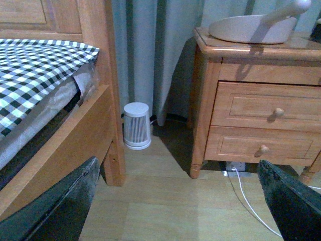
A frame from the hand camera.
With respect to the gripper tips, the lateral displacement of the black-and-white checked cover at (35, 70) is 20.3 centimeters left.
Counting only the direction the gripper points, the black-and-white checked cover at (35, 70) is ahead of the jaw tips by 23.3 centimeters.
